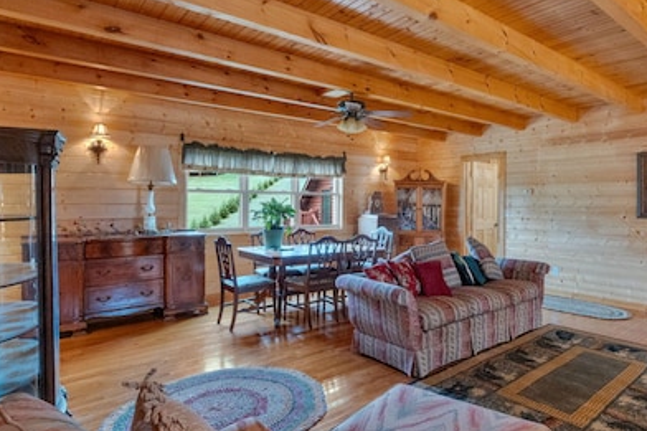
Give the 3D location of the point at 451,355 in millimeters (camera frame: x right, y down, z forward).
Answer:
(1011, 1084, 3274)

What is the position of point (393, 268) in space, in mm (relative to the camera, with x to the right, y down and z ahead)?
(593, 423, 3476)

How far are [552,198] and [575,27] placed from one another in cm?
312

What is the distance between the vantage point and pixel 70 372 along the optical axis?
3.67 m

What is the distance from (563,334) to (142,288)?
4211 millimetres

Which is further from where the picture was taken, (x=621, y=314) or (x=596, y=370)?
(x=621, y=314)

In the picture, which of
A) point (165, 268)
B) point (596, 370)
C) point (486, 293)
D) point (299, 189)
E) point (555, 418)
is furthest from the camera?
point (299, 189)

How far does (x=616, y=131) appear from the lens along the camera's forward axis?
15.5 ft

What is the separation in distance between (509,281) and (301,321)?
2.18m

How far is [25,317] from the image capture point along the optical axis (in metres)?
2.14

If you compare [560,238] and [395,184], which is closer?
[560,238]

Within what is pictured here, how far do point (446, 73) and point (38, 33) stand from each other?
3181 mm

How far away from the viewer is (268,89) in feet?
14.9

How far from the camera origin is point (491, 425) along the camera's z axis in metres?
1.52

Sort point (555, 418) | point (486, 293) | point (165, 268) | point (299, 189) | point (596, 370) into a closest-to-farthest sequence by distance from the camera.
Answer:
point (555, 418) < point (596, 370) < point (486, 293) < point (165, 268) < point (299, 189)

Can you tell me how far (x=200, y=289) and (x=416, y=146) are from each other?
4363 mm

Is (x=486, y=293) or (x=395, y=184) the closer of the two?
(x=486, y=293)

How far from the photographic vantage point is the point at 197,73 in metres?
4.19

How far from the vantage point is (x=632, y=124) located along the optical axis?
4.57 meters

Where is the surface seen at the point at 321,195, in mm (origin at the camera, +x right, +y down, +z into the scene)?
(28, -312, 6722)

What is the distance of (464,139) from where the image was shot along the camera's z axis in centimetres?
678

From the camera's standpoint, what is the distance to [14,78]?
4786 mm

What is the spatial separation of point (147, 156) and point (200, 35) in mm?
1888
